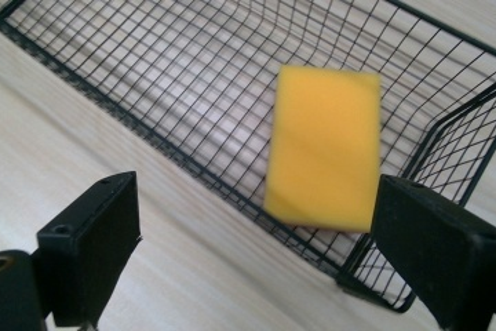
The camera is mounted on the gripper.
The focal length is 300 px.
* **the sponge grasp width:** 6.8 cm.
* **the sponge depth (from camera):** 18.8 cm.
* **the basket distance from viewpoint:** 25.1 cm.
